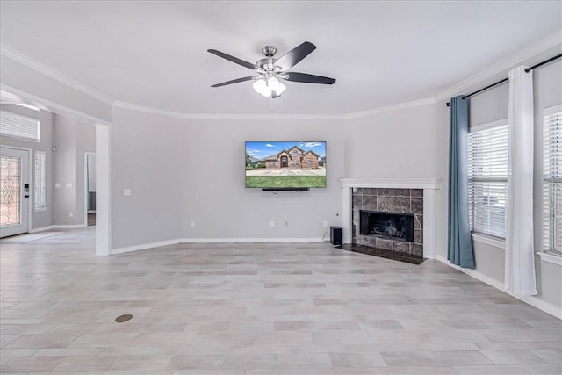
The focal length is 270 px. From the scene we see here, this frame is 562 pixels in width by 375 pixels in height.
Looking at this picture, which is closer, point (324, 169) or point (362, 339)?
point (362, 339)

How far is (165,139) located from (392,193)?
4.60 metres

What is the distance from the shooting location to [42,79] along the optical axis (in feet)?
11.5

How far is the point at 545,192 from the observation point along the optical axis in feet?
9.21

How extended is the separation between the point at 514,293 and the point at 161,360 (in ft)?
12.3

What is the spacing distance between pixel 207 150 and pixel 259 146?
45.7 inches

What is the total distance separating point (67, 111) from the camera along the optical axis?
13.0 feet

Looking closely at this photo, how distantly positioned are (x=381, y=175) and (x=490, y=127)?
79.5 inches

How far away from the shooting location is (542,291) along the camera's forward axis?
112 inches

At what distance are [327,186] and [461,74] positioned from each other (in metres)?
3.00

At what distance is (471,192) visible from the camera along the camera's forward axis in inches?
153

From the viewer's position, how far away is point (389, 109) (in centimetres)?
515

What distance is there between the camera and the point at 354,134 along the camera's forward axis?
568cm

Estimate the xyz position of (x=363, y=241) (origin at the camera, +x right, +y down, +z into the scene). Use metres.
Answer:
(1.68, 1.09, 5.54)

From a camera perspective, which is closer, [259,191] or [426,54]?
[426,54]

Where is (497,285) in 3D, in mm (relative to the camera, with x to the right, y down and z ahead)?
(2719, 1235, 3408)

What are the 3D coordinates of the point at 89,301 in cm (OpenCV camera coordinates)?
(-215, 128, 304)

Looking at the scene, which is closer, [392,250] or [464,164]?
[464,164]

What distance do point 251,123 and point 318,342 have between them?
14.8 feet

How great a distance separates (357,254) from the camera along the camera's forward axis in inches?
193

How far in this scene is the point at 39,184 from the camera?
24.2 feet

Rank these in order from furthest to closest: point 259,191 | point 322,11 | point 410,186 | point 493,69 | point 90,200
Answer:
point 90,200 → point 259,191 → point 410,186 → point 493,69 → point 322,11

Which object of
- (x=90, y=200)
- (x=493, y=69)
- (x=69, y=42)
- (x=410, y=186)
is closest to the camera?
(x=69, y=42)
